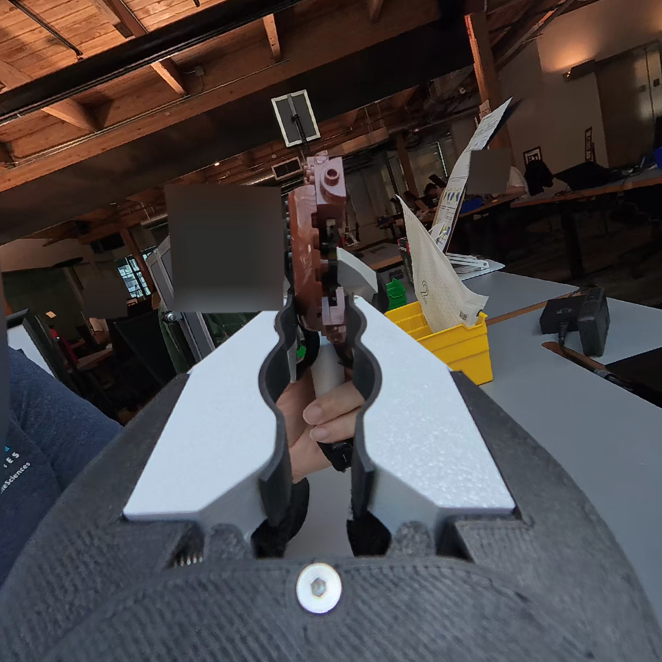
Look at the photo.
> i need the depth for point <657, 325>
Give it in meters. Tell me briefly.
Depth: 0.536 meters.
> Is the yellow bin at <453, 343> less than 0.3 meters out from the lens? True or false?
False.
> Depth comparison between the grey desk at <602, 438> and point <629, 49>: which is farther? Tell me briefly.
Farther: point <629, 49>
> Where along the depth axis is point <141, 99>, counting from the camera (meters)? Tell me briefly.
4.631 meters or so.
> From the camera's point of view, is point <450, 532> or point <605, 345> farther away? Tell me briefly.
Point <605, 345>, I'd say.
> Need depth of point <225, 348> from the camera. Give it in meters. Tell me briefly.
0.102 meters, roughly.
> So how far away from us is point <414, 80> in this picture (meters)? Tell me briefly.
About 4.715 meters from the camera.
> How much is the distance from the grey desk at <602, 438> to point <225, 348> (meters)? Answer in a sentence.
I'd say 0.417 meters.
